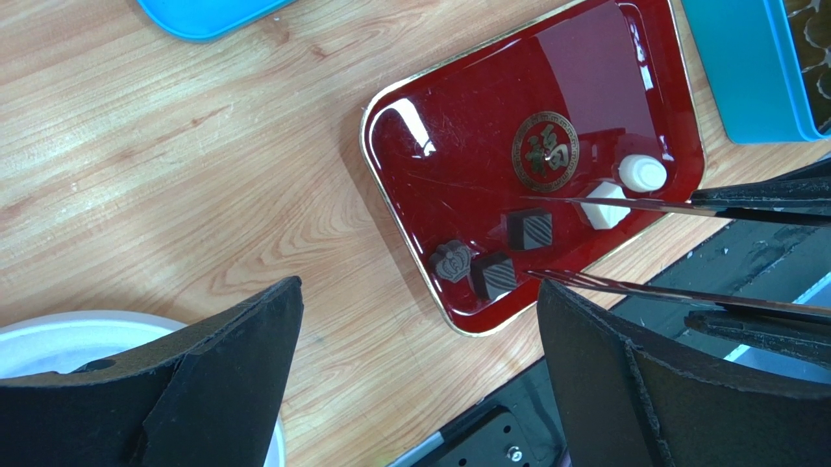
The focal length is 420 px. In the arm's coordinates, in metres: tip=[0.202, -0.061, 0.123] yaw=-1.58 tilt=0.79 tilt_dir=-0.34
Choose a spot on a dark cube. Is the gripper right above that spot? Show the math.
Dark cube: at (491, 270)
Spot straight below the gripper: (359, 242)
Gap right in the picture: about 0.083 m
Gap up in the picture: about -0.018 m
Picture right, in the arm's axes = (cos(yaw), sin(yaw)) = (cos(-1.58), sin(-1.58)) = (-0.009, -1.000)
Picture up, in the arm's axes = (-sin(yaw), cos(yaw)) = (1.000, -0.009)
Move = gap right * picture right + gap up * picture up = 0.083 * (-0.009, -1.000) + (-0.018) * (1.000, -0.009) = (-0.019, -0.083) m
Goal = tip + move = (0.202, -0.061) + (-0.019, -0.083) = (0.183, -0.144) m
Distance to move = sqrt((-0.019)^2 + (-0.083)^2) = 0.085 m
Lined up (within 0.02 m)? 0.085 >= 0.02, so no
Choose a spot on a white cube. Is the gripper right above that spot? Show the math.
White cube: at (604, 216)
Spot straight below the gripper: (359, 242)
Gap right in the picture: about 0.173 m
Gap up in the picture: about 0.016 m
Picture right, in the arm's axes = (cos(yaw), sin(yaw)) = (cos(-1.58), sin(-1.58)) = (-0.009, -1.000)
Picture up, in the arm's axes = (-sin(yaw), cos(yaw)) = (1.000, -0.009)
Move = gap right * picture right + gap up * picture up = 0.173 * (-0.009, -1.000) + 0.016 * (1.000, -0.009) = (0.014, -0.173) m
Goal = tip + move = (0.202, -0.061) + (0.014, -0.173) = (0.216, -0.234) m
Distance to move = sqrt(0.014^2 + (-0.173)^2) = 0.174 m
Lined up (within 0.02 m)? 0.174 >= 0.02, so no
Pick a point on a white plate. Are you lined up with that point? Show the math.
White plate: at (50, 342)
Spot straight below the gripper: (359, 242)
Gap right in the picture: about -0.153 m
Gap up in the picture: about -0.040 m
Picture right, in the arm's axes = (cos(yaw), sin(yaw)) = (cos(-1.58), sin(-1.58)) = (-0.009, -1.000)
Picture up, in the arm's axes = (-sin(yaw), cos(yaw)) = (1.000, -0.009)
Move = gap right * picture right + gap up * picture up = -0.153 * (-0.009, -1.000) + (-0.040) * (1.000, -0.009) = (-0.039, 0.153) m
Goal = tip + move = (0.202, -0.061) + (-0.039, 0.153) = (0.163, 0.092) m
Distance to move = sqrt((-0.039)^2 + 0.153^2) = 0.158 m
Lined up (within 0.02 m)? 0.158 >= 0.02, so no
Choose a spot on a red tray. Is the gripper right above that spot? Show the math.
Red tray: at (581, 73)
Spot straight below the gripper: (359, 242)
Gap right in the picture: about 0.155 m
Gap up in the picture: about 0.113 m
Picture right, in the arm's axes = (cos(yaw), sin(yaw)) = (cos(-1.58), sin(-1.58)) = (-0.009, -1.000)
Picture up, in the arm's axes = (-sin(yaw), cos(yaw)) = (1.000, -0.009)
Move = gap right * picture right + gap up * picture up = 0.155 * (-0.009, -1.000) + 0.113 * (1.000, -0.009) = (0.112, -0.156) m
Goal = tip + move = (0.202, -0.061) + (0.112, -0.156) = (0.314, -0.217) m
Distance to move = sqrt(0.112^2 + (-0.156)^2) = 0.192 m
Lined up (within 0.02 m)? 0.192 >= 0.02, so no
